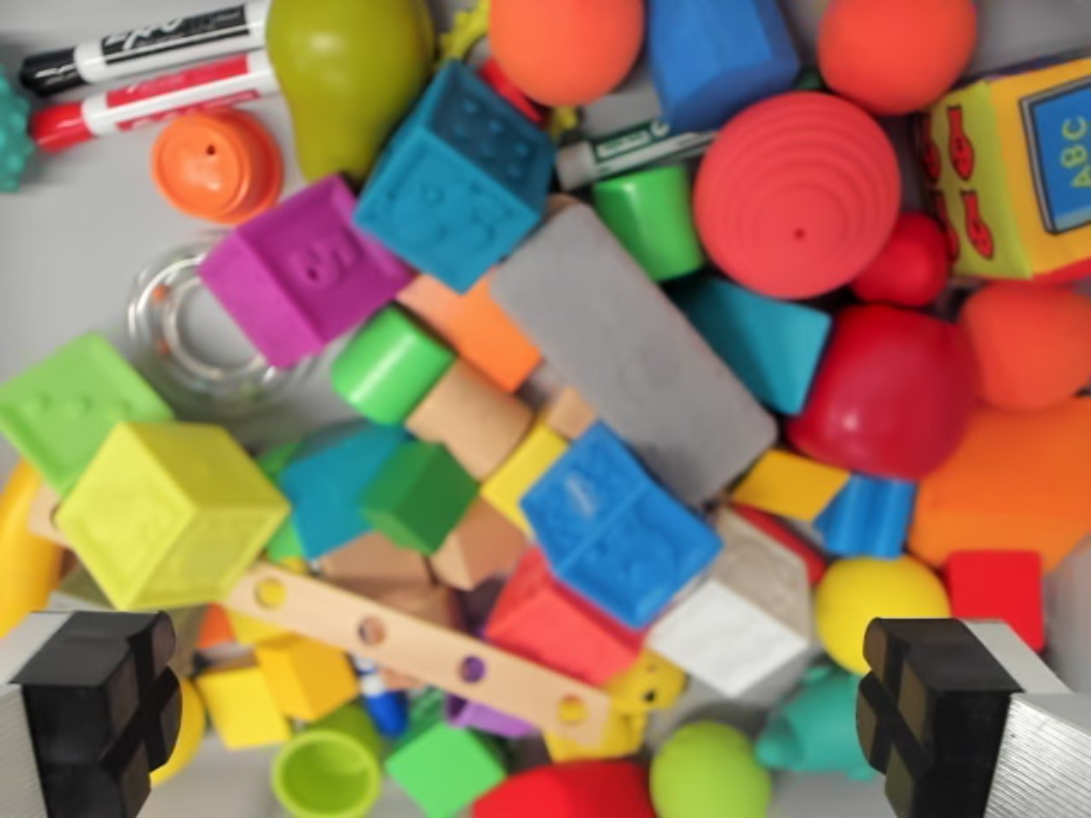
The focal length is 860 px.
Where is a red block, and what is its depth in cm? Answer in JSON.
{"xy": [559, 622], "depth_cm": 38.4}
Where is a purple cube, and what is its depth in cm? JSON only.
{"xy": [307, 264], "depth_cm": 34.0}
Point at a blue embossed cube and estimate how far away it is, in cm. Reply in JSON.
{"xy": [617, 525], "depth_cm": 33.1}
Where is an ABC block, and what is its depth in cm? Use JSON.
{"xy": [1023, 162], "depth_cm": 33.5}
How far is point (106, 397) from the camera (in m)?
0.362
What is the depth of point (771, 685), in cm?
46.7
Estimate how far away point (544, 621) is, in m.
0.386
